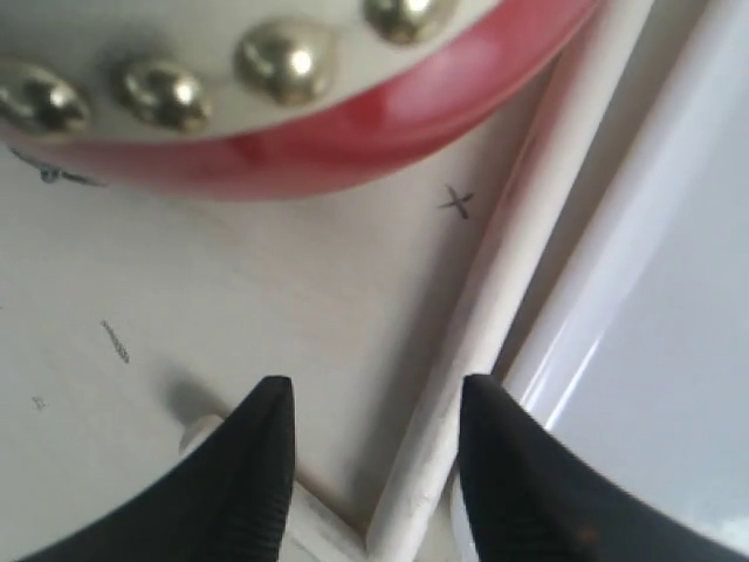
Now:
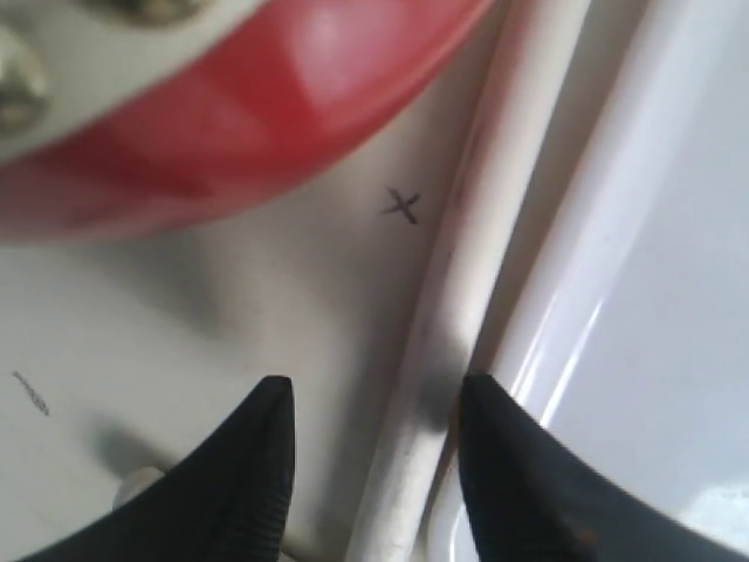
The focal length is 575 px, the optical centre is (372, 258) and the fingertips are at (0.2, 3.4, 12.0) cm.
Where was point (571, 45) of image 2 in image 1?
[617, 75]
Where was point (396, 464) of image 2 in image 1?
[432, 424]
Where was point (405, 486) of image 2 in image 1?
[438, 444]
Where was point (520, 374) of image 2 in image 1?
[541, 366]
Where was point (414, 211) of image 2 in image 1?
[467, 207]
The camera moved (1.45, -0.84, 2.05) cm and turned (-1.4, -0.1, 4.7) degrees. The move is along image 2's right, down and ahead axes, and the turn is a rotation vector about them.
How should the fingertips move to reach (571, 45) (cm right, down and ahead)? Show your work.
In image 1: (617, 75)
Lens distortion: small
Corrected for the turn = (617, 75) rotated by (1.4, 0.1, -4.7) degrees = (604, 40)
Shift in x = 604 - 571 = 33 px
Pixels from centre = 604 - 372 = 232 px
Depth = (focal length * move right - pixels from centre * move ahead) / shift = (575 * 1.45 - 232 * 2.05) / 33 = (833.75 - 475.6) / 33 = 358.15 / 33 = 10.9 cm
Right of the camera = (x - centre x) * depth / focal length = (571 - 372) * 10.9 / 575 = 3.8 cm
Down from the camera = (y - centre y) * depth / focal length = (45 - 258) * 10.9 / 575 = -4.0 cm
Offset = (right, down, depth) - fingertips = (3.8, -4.0, 10.9) - (0.2, 3.4, 12.0) = (3.6, -7.4, -1.1) cm
Between the fingers? no
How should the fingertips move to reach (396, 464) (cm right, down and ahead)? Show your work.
In image 1: (432, 424)
Lens distortion: small
Corrected for the turn = (432, 424) rotated by (1.4, 0.1, -4.7) degrees = (445, 403)
Shift in y = 403 - 464 = -61 px
Pixels from centre = 403 - 258 = 145 px
Depth = (focal length * move down - pixels from centre * move ahead) / shift = (575 * (-0.84) - 145 * 2.05) / (-61) = (-483 - 297.25) / (-61) = -780.25 / (-61) = 12.8 cm
Right of the camera = (x - centre x) * depth / focal length = (396 - 372) * 12.8 / 575 = 0.5 cm
Down from the camera = (y - centre y) * depth / focal length = (464 - 258) * 12.8 / 575 = 4.6 cm
Offset = (right, down, depth) - fingertips = (0.5, 4.6, 12.8) - (0.2, 3.4, 12.0) = (0.3, 1.2, 0.8) cm
Between the fingers? maybe
